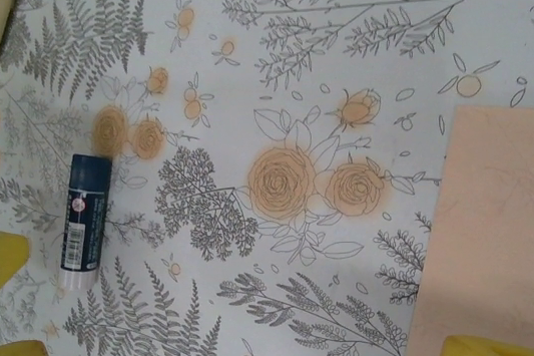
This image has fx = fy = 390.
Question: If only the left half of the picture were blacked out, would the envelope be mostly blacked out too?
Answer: No

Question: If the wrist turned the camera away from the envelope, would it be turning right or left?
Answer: Left

